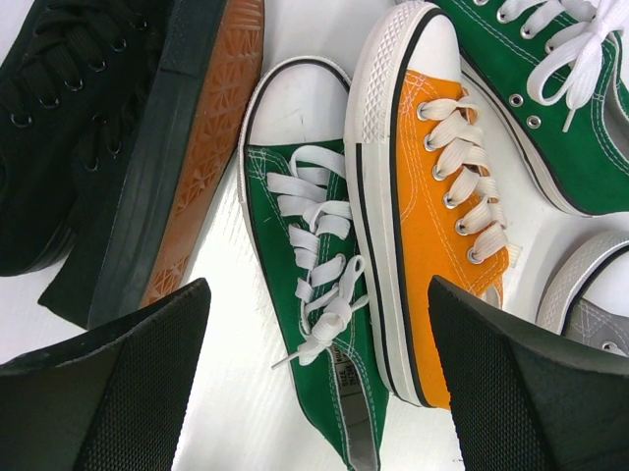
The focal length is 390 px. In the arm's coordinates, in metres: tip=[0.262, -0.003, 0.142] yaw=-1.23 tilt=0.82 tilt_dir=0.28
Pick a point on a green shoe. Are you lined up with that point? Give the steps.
Green shoe: at (314, 265)
Spot straight below the gripper: (308, 261)
Gap right in the picture ≈ 0.003 m
Gap up in the picture ≈ -0.002 m
Picture right, in the arm's axes = (cos(yaw), sin(yaw)) = (cos(-1.23), sin(-1.23)) = (0.334, -0.942)
Picture up, in the arm's axes = (-sin(yaw), cos(yaw)) = (0.942, 0.334)
Move = gap right * picture right + gap up * picture up = 0.003 * (0.334, -0.942) + (-0.002) * (0.942, 0.334) = (-0.001, -0.003) m
Target = tip + move = (0.262, -0.003) + (-0.001, -0.003) = (0.261, -0.006) m
Length of the move = sqrt((-0.001)^2 + (-0.003)^2) = 0.003 m
Lined up (within 0.02 m)? 0.003 < 0.02, so yes
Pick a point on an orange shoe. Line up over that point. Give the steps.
Orange shoe: at (432, 185)
Spot straight below the gripper: (308, 261)
Gap right in the picture ≈ 0.068 m
Gap up in the picture ≈ 0.042 m
Picture right, in the arm's axes = (cos(yaw), sin(yaw)) = (cos(-1.23), sin(-1.23)) = (0.334, -0.942)
Picture up, in the arm's axes = (-sin(yaw), cos(yaw)) = (0.942, 0.334)
Move = gap right * picture right + gap up * picture up = 0.068 * (0.334, -0.942) + 0.042 * (0.942, 0.334) = (0.062, -0.050) m
Target = tip + move = (0.262, -0.003) + (0.062, -0.050) = (0.324, -0.053) m
Length of the move = sqrt(0.062^2 + (-0.050)^2) = 0.080 m
Lined up to begin with (within 0.02 m)? 0.080 >= 0.02, so no
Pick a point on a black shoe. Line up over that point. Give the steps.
Black shoe: at (99, 117)
Spot straight below the gripper: (308, 261)
Gap right in the picture ≈ -0.118 m
Gap up in the picture ≈ 0.082 m
Picture right, in the arm's axes = (cos(yaw), sin(yaw)) = (cos(-1.23), sin(-1.23)) = (0.334, -0.942)
Picture up, in the arm's axes = (-sin(yaw), cos(yaw)) = (0.942, 0.334)
Move = gap right * picture right + gap up * picture up = -0.118 * (0.334, -0.942) + 0.082 * (0.942, 0.334) = (0.038, 0.139) m
Target = tip + move = (0.262, -0.003) + (0.038, 0.139) = (0.300, 0.136) m
Length of the move = sqrt(0.038^2 + 0.139^2) = 0.144 m
Lined up to begin with (within 0.02 m)? 0.144 >= 0.02, so no
